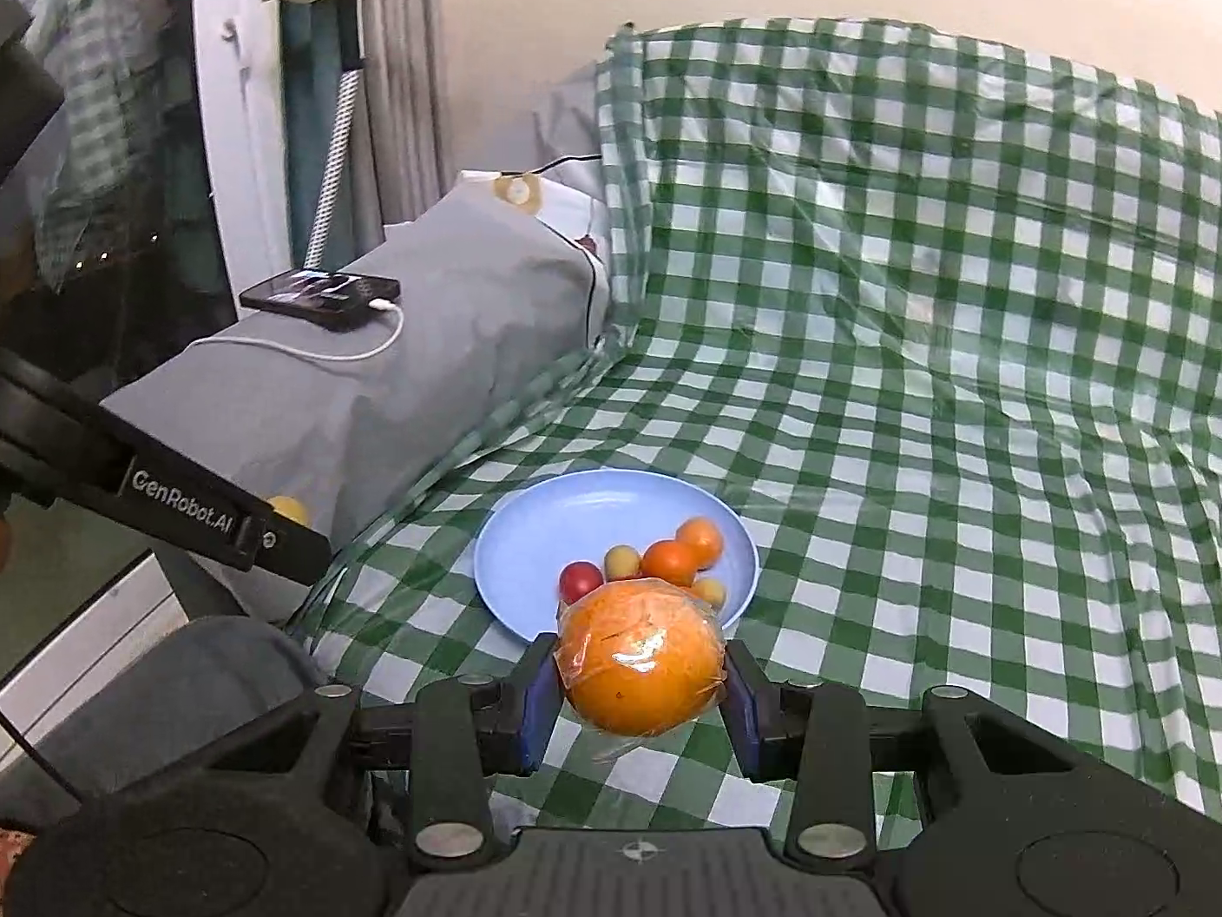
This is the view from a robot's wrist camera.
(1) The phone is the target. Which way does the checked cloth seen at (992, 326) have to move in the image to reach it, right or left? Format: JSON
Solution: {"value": "left"}
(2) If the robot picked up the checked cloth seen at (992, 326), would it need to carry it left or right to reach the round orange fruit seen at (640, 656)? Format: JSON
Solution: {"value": "left"}
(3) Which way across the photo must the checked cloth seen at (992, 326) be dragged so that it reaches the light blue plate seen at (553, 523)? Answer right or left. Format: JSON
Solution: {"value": "left"}
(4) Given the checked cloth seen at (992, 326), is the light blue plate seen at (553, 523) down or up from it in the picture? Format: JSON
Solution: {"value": "down"}
